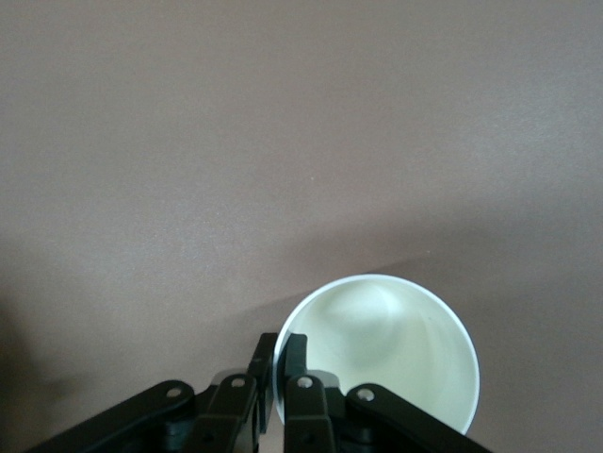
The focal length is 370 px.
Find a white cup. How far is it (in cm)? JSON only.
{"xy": [396, 350], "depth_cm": 20.3}
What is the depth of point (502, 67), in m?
0.220
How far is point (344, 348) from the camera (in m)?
0.214
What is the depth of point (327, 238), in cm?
22.2
